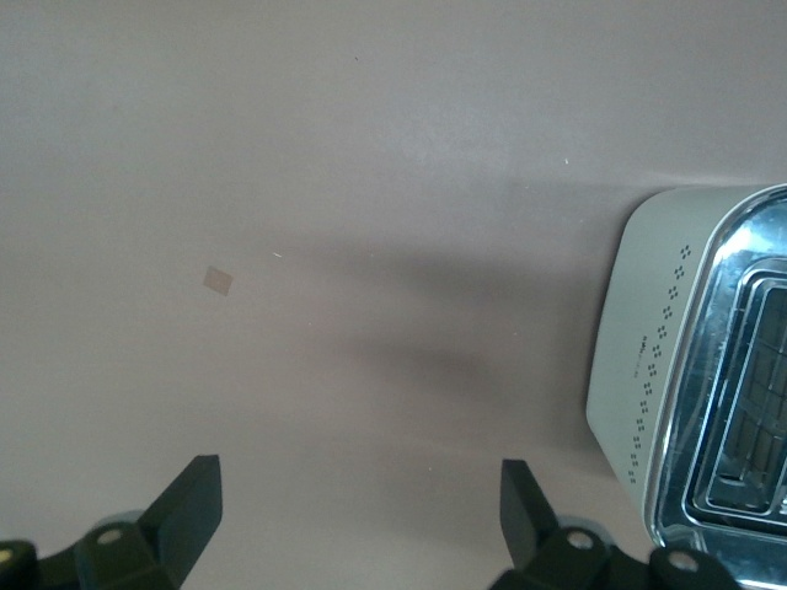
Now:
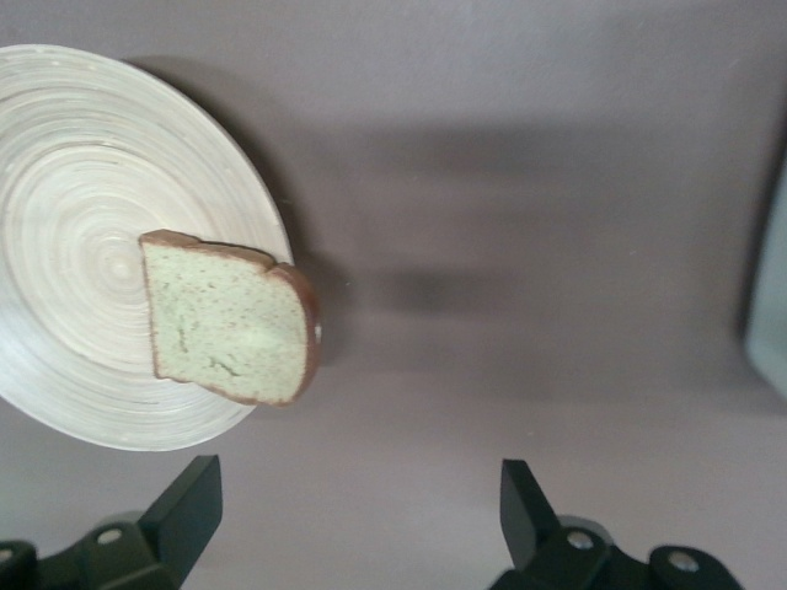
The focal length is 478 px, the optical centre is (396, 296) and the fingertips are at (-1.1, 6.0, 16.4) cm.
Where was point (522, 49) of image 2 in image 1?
[454, 187]
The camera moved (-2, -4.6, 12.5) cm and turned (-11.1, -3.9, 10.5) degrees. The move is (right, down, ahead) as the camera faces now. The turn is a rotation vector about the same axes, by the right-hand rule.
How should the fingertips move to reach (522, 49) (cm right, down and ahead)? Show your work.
Match in image 1: (454, 187)
Lens distortion: small
Corrected for the turn = (454, 187) rotated by (11.1, 3.9, -10.5) degrees = (461, 70)
Disparity in x = 461 − 522 = -61 px
Pixels from centre = 461 − 396 = 65 px
Depth = (focal length × move right − pixels from centre × move ahead) / disparity = (478 × (-2) − 65 × 12.5) / (-61) = (-956 − 812.5) / (-61) = -1768.5 / (-61) = 29.0 cm
Right of the camera ≈ 7.7 cm
Down from the camera ≈ -15.2 cm
From the fingertips = (right, down, depth) − fingertips = (7.7, -15.2, 29.0) − (-1.1, 6.0, 16.4) = (8.8, -21.2, 12.6) cm
Would closing now pinch that exact spot? no
